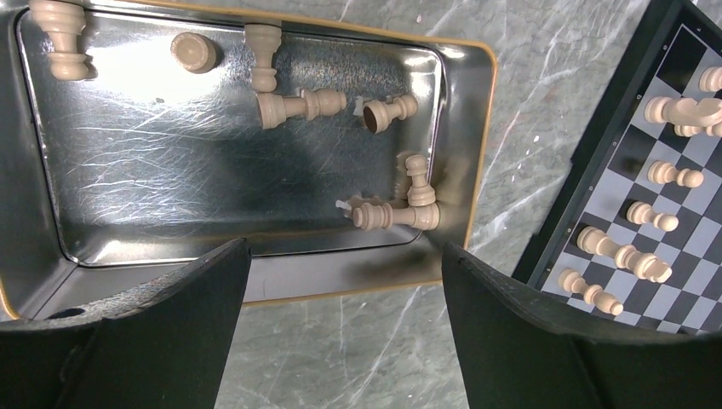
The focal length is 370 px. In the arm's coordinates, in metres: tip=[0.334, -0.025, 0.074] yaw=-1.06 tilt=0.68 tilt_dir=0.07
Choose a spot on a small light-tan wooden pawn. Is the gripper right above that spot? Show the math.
Small light-tan wooden pawn: at (572, 283)
Spot straight below the gripper: (313, 208)
Gap right in the picture ≈ 0.180 m
Gap up in the picture ≈ -0.065 m
Picture right, in the arm's axes = (cos(yaw), sin(yaw)) = (cos(-1.06), sin(-1.06)) = (0.489, -0.872)
Picture up, in the arm's axes = (-sin(yaw), cos(yaw)) = (0.872, 0.489)
Move = gap right × picture right + gap up × picture up = 0.180 × (0.489, -0.872) + (-0.065) × (0.872, 0.489) = (0.031, -0.189) m
New position = tip + move = (0.334, -0.025) + (0.031, -0.189) = (0.365, -0.214) m
Length of the move = √(0.031² + (-0.189)²) = 0.192 m
Lined up (within 0.02 m)? 0.192 ≥ 0.02, so no
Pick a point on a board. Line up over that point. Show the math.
Board: at (675, 44)
Spot straight below the gripper: (313, 208)
Gap right in the picture ≈ 0.229 m
Gap up in the picture ≈ 0.093 m
Picture right, in the arm's axes = (cos(yaw), sin(yaw)) = (cos(-1.06), sin(-1.06)) = (0.489, -0.872)
Picture up, in the arm's axes = (-sin(yaw), cos(yaw)) = (0.872, 0.489)
Move = gap right × picture right + gap up × picture up = 0.229 × (0.489, -0.872) + 0.093 × (0.872, 0.489) = (0.193, -0.154) m
New position = tip + move = (0.334, -0.025) + (0.193, -0.154) = (0.527, -0.179) m
Length of the move = √(0.193² + (-0.154)²) = 0.247 m
Lined up before the move (within 0.02 m)? 0.247 ≥ 0.02, so no
